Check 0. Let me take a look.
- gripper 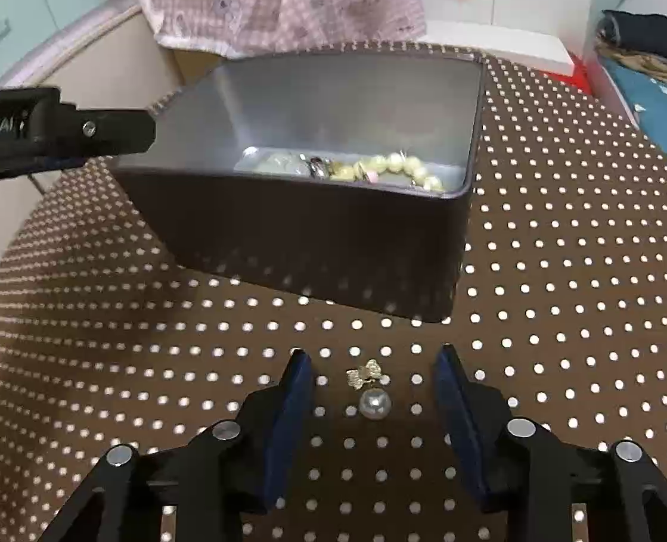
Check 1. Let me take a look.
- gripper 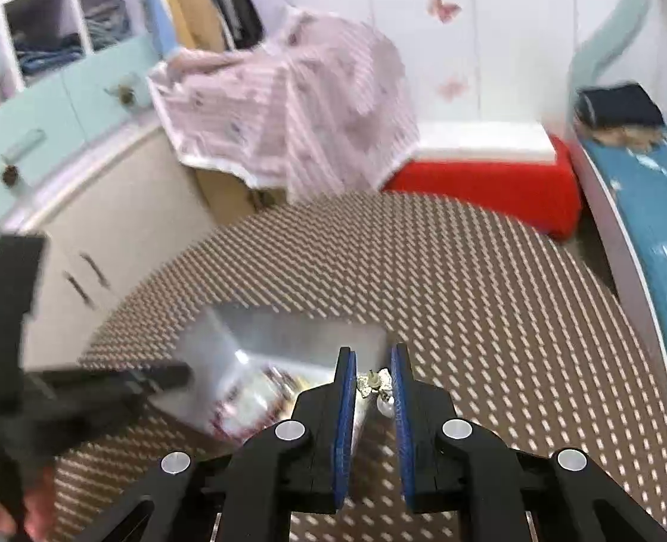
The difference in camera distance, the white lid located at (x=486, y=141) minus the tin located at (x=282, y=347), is 94.3 centimetres.
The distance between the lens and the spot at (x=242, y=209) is 114.1 centimetres.
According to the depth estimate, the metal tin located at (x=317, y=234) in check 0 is 12.0 centimetres from the camera.
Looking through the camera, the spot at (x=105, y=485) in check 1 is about 23.3 centimetres away.
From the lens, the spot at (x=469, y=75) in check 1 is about 127.2 centimetres away.
